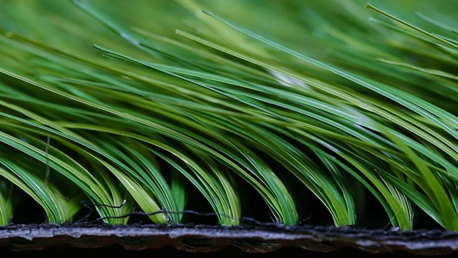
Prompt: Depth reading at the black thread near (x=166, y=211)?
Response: About 0.120 m from the camera.

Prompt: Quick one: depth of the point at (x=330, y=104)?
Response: Somewhere near 0.121 m.

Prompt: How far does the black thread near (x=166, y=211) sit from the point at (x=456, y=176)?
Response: That's roughly 0.047 m.

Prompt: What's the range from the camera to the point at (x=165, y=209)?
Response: The camera is 0.123 m from the point at (x=165, y=209).

